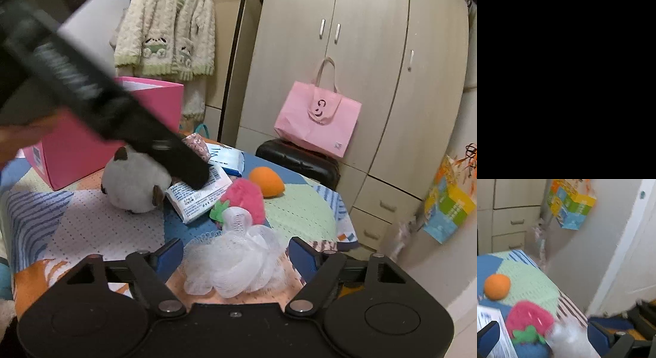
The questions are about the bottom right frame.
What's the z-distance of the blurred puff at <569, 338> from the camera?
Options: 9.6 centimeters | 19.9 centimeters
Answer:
19.9 centimeters
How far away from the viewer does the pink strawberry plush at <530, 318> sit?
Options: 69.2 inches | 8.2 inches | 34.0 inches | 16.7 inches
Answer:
8.2 inches
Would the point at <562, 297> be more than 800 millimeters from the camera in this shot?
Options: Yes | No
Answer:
No
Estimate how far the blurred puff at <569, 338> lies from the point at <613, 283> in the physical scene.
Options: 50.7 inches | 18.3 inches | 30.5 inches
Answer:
30.5 inches
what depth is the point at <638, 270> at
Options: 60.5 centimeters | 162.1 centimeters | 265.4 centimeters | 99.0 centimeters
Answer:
99.0 centimeters
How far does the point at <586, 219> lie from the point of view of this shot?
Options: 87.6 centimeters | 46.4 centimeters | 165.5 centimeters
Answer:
87.6 centimeters
